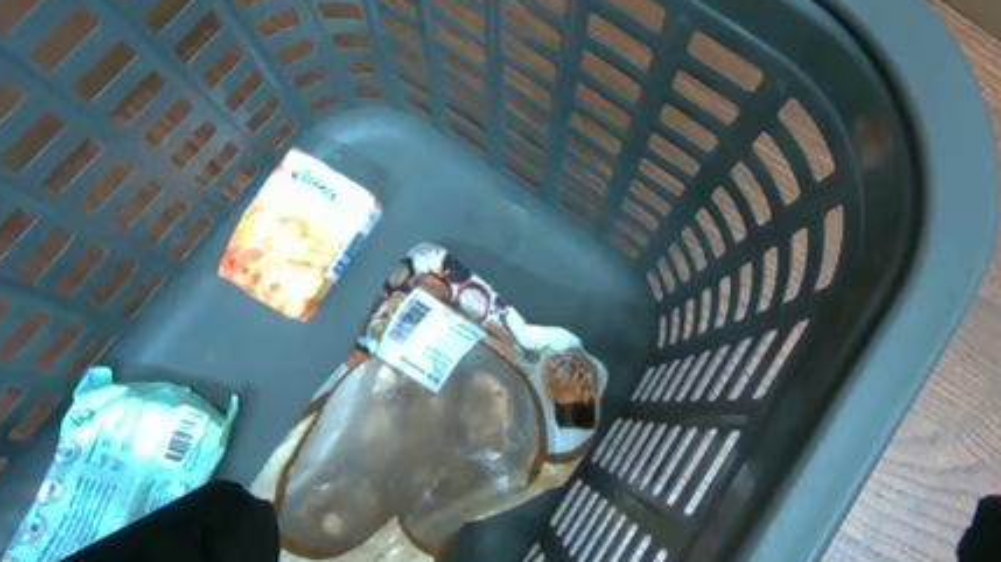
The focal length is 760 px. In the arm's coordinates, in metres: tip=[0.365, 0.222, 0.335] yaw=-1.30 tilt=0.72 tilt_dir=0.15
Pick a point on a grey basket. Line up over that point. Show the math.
Grey basket: at (890, 145)
Going straight down, the gripper lands at: (545, 478)
Error right in the image ≈ 0.078 m
Error up in the image ≈ 0.086 m
Image right, in the arm's axes = (cos(yaw), sin(yaw)) = (cos(-1.30), sin(-1.30)) = (0.267, -0.964)
Image up, in the arm's axes = (-sin(yaw), cos(yaw)) = (0.964, 0.267)
Move = error right × image right + error up × image up = 0.078 × (0.267, -0.964) + 0.086 × (0.964, 0.267) = (0.104, -0.052) m
Target = tip + move = (0.365, 0.222) + (0.104, -0.052) = (0.469, 0.170) m
Distance to move = √(0.104² + (-0.052)²) = 0.116 m
Lined up already (within 0.02 m)? 0.116 ≥ 0.02, so no
